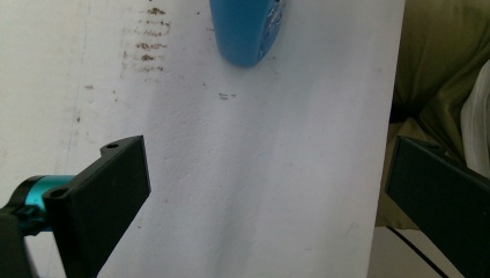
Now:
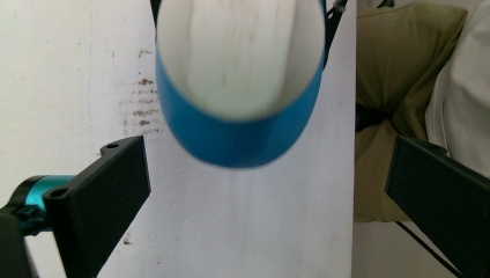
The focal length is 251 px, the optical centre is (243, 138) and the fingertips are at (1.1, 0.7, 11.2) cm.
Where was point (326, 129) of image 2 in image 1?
[359, 95]
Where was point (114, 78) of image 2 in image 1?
[121, 2]
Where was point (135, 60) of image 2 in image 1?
out of view
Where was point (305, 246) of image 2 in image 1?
[318, 230]
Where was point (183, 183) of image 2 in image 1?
[183, 134]
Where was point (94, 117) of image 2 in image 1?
[89, 43]
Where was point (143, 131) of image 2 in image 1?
[145, 67]
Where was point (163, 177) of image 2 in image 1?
[160, 125]
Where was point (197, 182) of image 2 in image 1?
[199, 137]
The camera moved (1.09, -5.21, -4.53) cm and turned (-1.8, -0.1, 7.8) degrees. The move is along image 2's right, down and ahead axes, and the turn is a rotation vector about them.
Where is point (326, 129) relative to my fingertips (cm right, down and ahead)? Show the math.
Same point in image 1: (359, 95)
Lens distortion: small
Without the rotation = (359, 95) rotated by (1.8, 0.1, -7.8) degrees = (353, 71)
Parallax in y = 71 − 129 = -58 px
Pixels from centre = 71 − 138 = -67 px
Depth = (focal length × move down − pixels from centre × move ahead) ÷ parallax = (251 × (-5.21) − (-67) × (-4.53)) ÷ (-58) = (-1307.71 − 303.51) ÷ (-58) = -1611.22 ÷ (-58) = 27.8 cm
Right of the camera = (x − centre x) × depth ÷ focal length = (326 − 243) × 27.8 ÷ 251 = 9.2 cm
Down from the camera = (y − centre y) × depth ÷ focal length = (129 − 138) × 27.8 ÷ 251 = -1.0 cm
Offset = (right, down, depth) − fingertips = (9.2, -1.0, 27.8) − (1.1, 0.7, 11.2) = (8.1, -1.7, 16.6) cm
Would the fingertips close on that exact spot? no
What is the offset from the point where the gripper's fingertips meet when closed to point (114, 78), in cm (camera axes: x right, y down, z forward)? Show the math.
Same point in image 1: (121, 2)
Lens distortion: small
Without the rotation = (121, 2) rotated by (1.8, 0.1, -7.8) degrees = (101, 10)
Parallax in y = 10 − 78 = -68 px
Pixels from centre = 10 − 138 = -128 px
Depth = (focal length × move down − pixels from centre × move ahead) ÷ parallax = (251 × (-5.21) − (-128) × (-4.53)) ÷ (-68) = (-1307.71 − 579.84) ÷ (-68) = -1887.55 ÷ (-68) = 27.8 cm
Right of the camera = (x − centre x) × depth ÷ focal length = (114 − 243) × 27.8 ÷ 251 = -14.3 cm
Down from the camera = (y − centre y) × depth ÷ focal length = (78 − 138) × 27.8 ÷ 251 = -6.6 cm
Offset = (right, down, depth) − fingertips = (-14.3, -6.6, 27.8) − (1.1, 0.7, 11.2) = (-15.4, -7.3, 16.6) cm
Would the fingertips close on that exact spot? no
